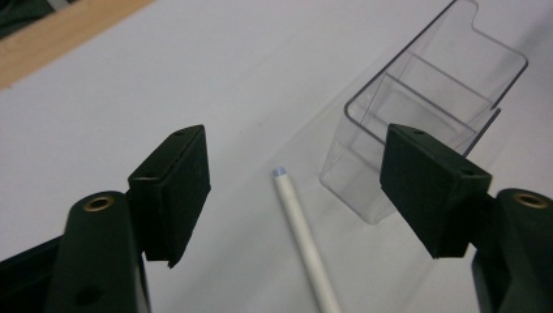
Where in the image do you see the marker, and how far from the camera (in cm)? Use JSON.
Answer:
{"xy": [303, 240], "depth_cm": 20.7}

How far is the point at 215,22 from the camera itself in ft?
1.076

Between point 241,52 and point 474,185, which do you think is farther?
point 241,52

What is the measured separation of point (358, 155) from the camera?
163 mm

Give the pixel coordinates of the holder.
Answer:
(423, 98)

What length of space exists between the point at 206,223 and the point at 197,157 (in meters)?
0.142

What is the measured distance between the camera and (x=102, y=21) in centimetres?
34.7

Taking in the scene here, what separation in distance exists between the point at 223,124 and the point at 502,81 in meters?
0.217

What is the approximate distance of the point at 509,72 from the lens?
0.614 feet

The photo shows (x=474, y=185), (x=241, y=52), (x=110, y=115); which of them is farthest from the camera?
(x=241, y=52)

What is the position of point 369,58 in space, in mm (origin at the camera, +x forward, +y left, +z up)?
(302, -101, 105)

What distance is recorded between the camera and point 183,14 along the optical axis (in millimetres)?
334

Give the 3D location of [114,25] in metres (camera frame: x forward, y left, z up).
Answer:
(0.329, 0.189, 0.153)

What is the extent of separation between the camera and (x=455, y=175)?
0.072 meters

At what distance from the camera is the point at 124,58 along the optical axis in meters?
0.305

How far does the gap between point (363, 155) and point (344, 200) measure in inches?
3.13

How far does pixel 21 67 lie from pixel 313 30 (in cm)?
32.8

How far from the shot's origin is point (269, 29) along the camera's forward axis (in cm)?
32.2

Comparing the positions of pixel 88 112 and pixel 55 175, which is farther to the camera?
pixel 88 112
